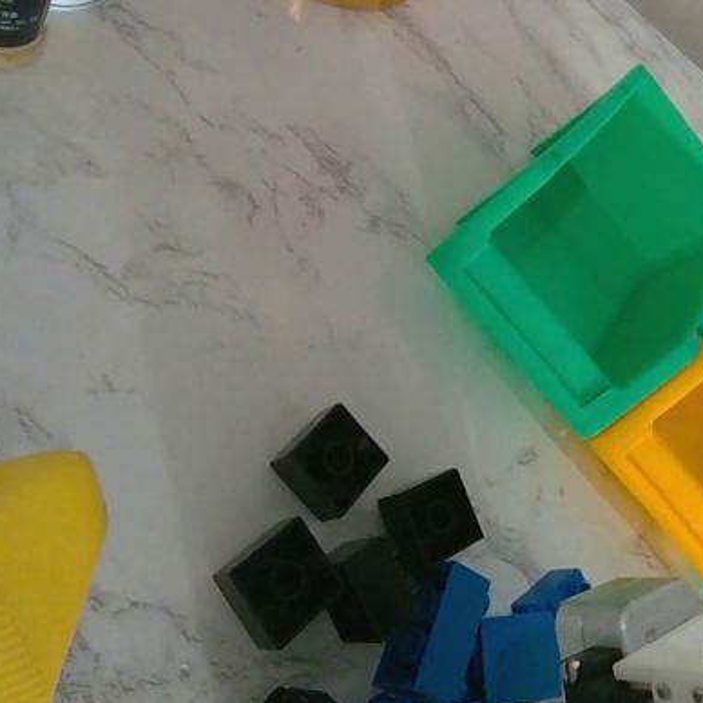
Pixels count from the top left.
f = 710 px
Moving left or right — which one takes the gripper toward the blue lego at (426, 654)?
left

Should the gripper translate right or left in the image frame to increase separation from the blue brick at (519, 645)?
left

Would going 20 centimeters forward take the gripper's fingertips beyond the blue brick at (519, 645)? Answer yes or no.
yes

